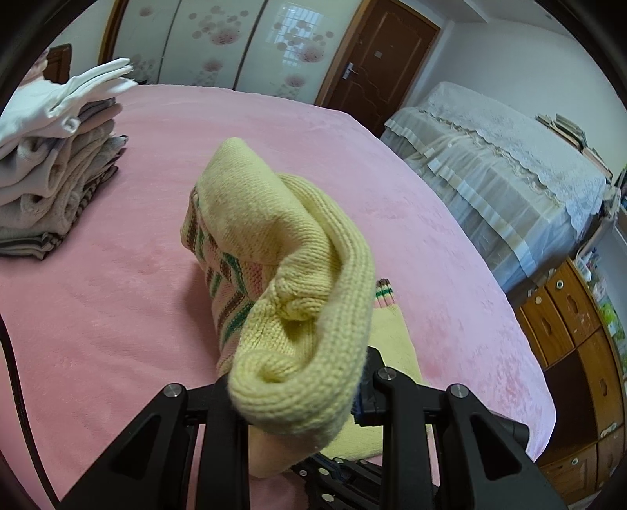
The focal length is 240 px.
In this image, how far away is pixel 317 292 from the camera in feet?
0.254

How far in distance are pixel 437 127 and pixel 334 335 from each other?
169.5 centimetres

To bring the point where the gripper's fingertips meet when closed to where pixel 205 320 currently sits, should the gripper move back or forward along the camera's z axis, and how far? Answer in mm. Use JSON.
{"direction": "forward", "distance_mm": 64}

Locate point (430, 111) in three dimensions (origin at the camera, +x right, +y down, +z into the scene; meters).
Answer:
(0.876, -1.155, 1.359)

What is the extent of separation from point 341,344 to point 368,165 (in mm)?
657

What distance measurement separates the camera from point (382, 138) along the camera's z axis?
172.0 centimetres

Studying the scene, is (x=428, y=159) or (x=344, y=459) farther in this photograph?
(x=428, y=159)

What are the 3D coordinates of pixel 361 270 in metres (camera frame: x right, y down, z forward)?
(0.016, 0.001, 0.077)

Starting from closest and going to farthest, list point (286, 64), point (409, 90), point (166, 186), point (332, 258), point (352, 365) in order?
1. point (352, 365)
2. point (332, 258)
3. point (166, 186)
4. point (286, 64)
5. point (409, 90)

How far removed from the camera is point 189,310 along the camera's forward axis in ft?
0.639

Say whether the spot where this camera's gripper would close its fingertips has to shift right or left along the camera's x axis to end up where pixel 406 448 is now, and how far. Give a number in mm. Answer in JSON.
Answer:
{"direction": "right", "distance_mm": 24}

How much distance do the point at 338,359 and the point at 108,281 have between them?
0.240m

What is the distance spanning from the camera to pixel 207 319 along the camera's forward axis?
0.645 ft

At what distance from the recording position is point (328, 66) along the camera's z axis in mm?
1490

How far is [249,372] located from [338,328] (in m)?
0.028

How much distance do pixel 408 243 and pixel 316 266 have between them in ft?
1.199

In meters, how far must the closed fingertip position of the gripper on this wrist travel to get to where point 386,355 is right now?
0.131

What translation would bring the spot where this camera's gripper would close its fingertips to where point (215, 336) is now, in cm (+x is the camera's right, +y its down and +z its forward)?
(-8.3, 2.4, 5.9)

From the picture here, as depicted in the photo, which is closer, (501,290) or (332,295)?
(332,295)

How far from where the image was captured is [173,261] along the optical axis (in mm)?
222

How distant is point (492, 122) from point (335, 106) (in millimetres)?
1829

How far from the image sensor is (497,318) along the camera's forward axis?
1.165 ft

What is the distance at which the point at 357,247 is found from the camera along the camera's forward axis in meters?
0.082

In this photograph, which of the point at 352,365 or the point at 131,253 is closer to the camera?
the point at 352,365

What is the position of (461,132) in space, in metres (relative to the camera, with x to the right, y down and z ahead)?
(0.912, -0.825, 1.098)

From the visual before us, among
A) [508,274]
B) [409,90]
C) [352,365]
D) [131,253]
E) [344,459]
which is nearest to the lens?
[352,365]

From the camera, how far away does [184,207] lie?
0.924 ft
